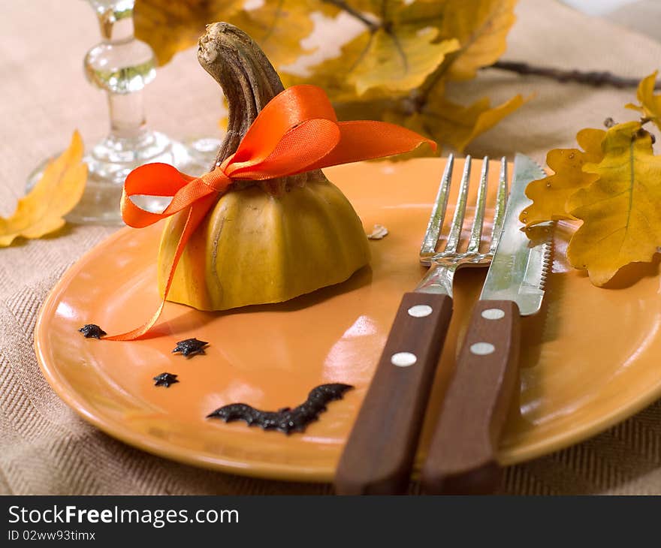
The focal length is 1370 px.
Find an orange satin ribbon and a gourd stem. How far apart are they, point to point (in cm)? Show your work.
Orange satin ribbon: pixel (261, 158), depth ≈ 56.2 cm
Gourd stem: pixel (242, 90), depth ≈ 57.1 cm
Offset across the image ≈ 3.0 cm
Depth offset = 57.1 - 56.2 = 0.9 cm
Distance = sqrt(offset across the image^2 + depth offset^2) = sqrt(3.0^2 + 0.9^2) = 3.1 cm
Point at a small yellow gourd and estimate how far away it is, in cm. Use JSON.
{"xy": [260, 212], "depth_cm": 57.3}
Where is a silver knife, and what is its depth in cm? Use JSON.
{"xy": [491, 355], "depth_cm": 48.9}
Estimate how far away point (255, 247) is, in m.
0.57
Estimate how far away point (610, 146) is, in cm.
59.2
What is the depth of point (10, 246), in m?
0.72
